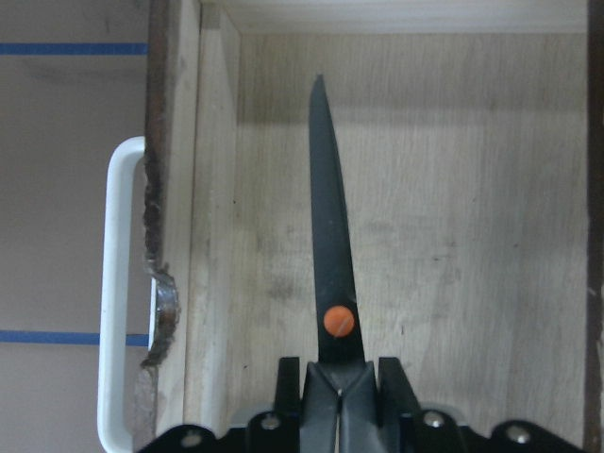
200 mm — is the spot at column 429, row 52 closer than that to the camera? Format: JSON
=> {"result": false}
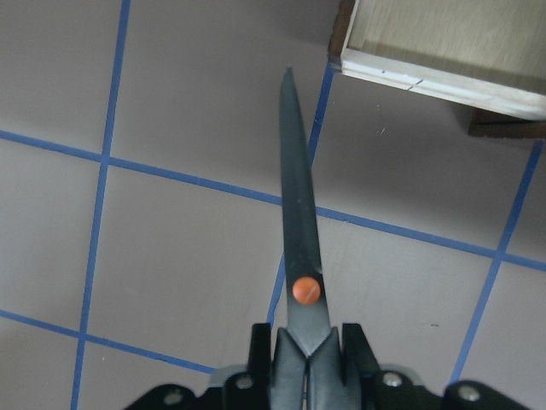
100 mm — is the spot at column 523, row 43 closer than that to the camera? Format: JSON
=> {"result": false}
